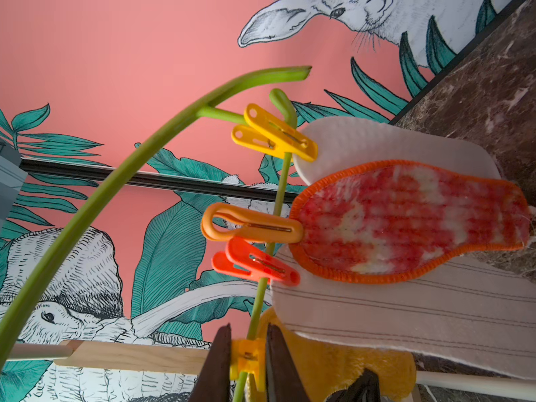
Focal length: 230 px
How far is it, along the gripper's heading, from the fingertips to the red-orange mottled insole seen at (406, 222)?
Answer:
7.0 cm
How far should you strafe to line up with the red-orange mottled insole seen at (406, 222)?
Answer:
10.8 cm right
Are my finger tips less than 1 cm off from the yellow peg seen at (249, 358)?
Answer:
no
